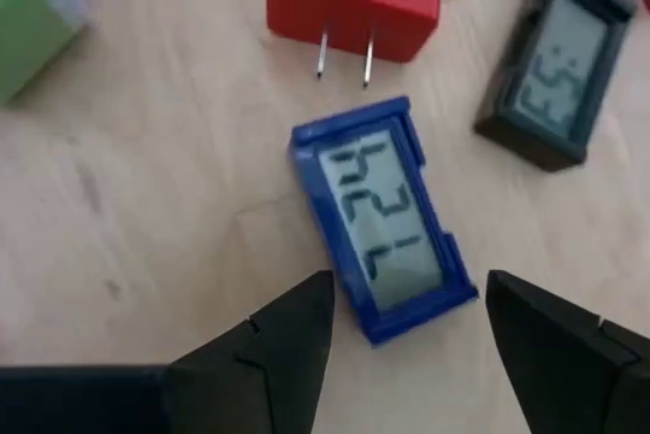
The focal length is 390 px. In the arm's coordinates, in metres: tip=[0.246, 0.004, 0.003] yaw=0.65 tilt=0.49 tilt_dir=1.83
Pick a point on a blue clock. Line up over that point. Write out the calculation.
Blue clock: at (355, 150)
Spot straight below the gripper: (408, 283)
Gap right in the picture ≈ -0.016 m
Gap up in the picture ≈ 0.037 m
Picture right, in the arm's axes = (cos(yaw), sin(yaw)) = (cos(0.65), sin(0.65)) = (0.796, 0.605)
Picture up, in the arm's axes = (-sin(yaw), cos(yaw)) = (-0.605, 0.796)
Move = gap right × picture right + gap up × picture up = -0.016 × (0.796, 0.605) + 0.037 × (-0.605, 0.796) = (-0.035, 0.020) m
New position = tip + move = (0.246, 0.004) + (-0.035, 0.020) = (0.211, 0.024) m
Length of the move = √((-0.035)² + 0.020²) = 0.040 m
Lined up already (within 0.02 m)? 0.040 ≥ 0.02, so no
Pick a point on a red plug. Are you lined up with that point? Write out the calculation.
Red plug: at (383, 29)
Spot straight below the gripper: (408, 283)
Gap right in the picture ≈ -0.009 m
Gap up in the picture ≈ 0.071 m
Picture right, in the arm's axes = (cos(yaw), sin(yaw)) = (cos(0.65), sin(0.65)) = (0.796, 0.605)
Picture up, in the arm's axes = (-sin(yaw), cos(yaw)) = (-0.605, 0.796)
Move = gap right × picture right + gap up × picture up = -0.009 × (0.796, 0.605) + 0.071 × (-0.605, 0.796) = (-0.050, 0.051) m
New position = tip + move = (0.246, 0.004) + (-0.050, 0.051) = (0.196, 0.055) m
Length of the move = √((-0.050)² + 0.051²) = 0.071 m
Lined up (within 0.02 m)? 0.071 ≥ 0.02, so no
